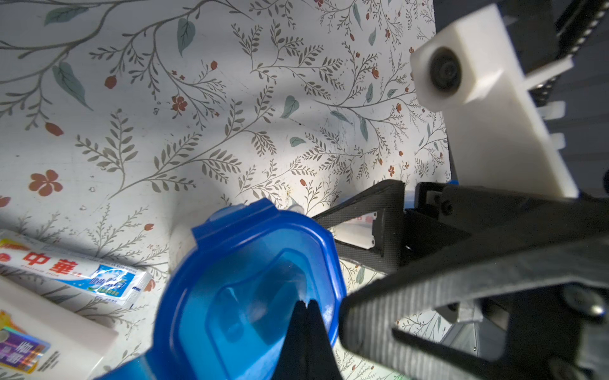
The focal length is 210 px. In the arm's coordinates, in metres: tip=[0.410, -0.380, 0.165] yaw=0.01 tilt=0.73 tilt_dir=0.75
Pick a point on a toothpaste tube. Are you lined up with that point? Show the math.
Toothpaste tube: at (113, 281)
Spot straight below the gripper: (223, 242)
Gap right in the picture ≈ -0.085 m
Gap up in the picture ≈ -0.015 m
Picture right, in the arm's axes = (cos(yaw), sin(yaw)) = (cos(0.01), sin(0.01)) = (1.000, 0.010)
Picture up, in the arm's axes = (-sin(yaw), cos(yaw)) = (-0.010, 1.000)
Move = gap right * picture right + gap up * picture up = -0.085 * (1.000, 0.010) + (-0.015) * (-0.010, 1.000) = (-0.085, -0.016) m
New position = tip + move = (0.410, -0.380) + (-0.085, -0.016) = (0.325, -0.396) m
Length of the move = sqrt((-0.085)^2 + (-0.016)^2) = 0.086 m
Lined up (within 0.02 m)? 0.086 >= 0.02, so no
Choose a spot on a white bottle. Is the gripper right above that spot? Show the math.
White bottle: at (54, 345)
Spot straight below the gripper: (223, 242)
Gap right in the picture ≈ -0.111 m
Gap up in the picture ≈ -0.043 m
Picture right, in the arm's axes = (cos(yaw), sin(yaw)) = (cos(0.01), sin(0.01)) = (1.000, 0.010)
Picture up, in the arm's axes = (-sin(yaw), cos(yaw)) = (-0.010, 1.000)
Move = gap right * picture right + gap up * picture up = -0.111 * (1.000, 0.010) + (-0.043) * (-0.010, 1.000) = (-0.111, -0.044) m
New position = tip + move = (0.410, -0.380) + (-0.111, -0.044) = (0.299, -0.424) m
Length of the move = sqrt((-0.111)^2 + (-0.044)^2) = 0.119 m
Lined up (within 0.02 m)? 0.119 >= 0.02, so no
